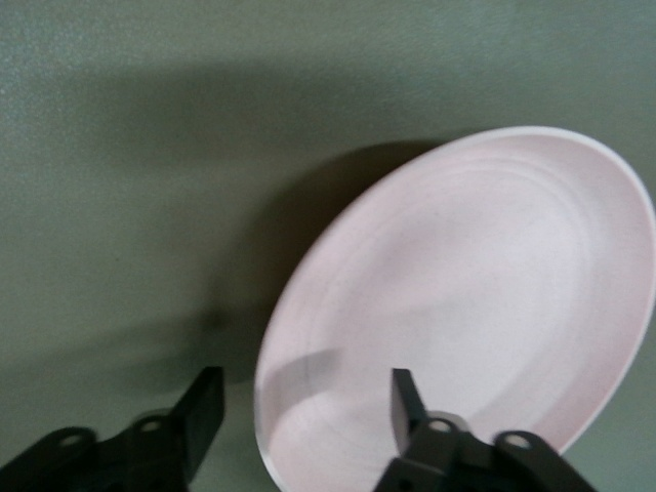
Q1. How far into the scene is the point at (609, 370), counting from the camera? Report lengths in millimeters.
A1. 212 mm

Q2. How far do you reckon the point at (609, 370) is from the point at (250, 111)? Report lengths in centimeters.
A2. 22 cm

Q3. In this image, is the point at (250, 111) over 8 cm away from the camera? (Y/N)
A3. Y

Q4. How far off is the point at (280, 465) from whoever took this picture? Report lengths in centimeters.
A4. 16 cm

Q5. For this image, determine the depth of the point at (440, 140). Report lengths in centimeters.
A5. 16 cm

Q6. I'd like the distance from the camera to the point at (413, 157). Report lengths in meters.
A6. 0.16 m

